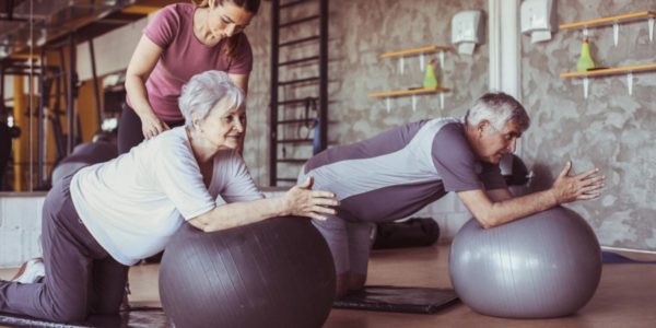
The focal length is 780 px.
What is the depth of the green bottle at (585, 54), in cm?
544.1
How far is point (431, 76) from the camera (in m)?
6.50
